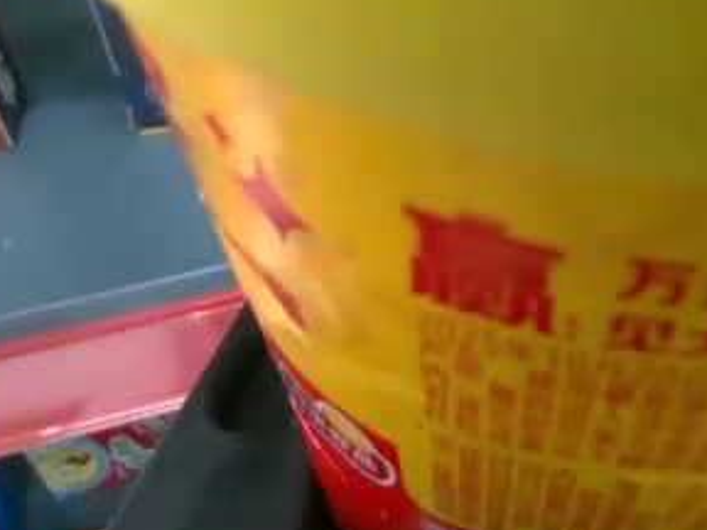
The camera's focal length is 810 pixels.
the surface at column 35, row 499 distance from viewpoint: 62.1 centimeters
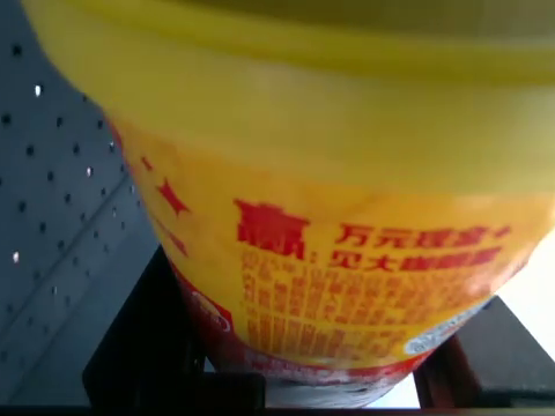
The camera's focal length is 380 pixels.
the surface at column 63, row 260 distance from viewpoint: 27.4 centimeters
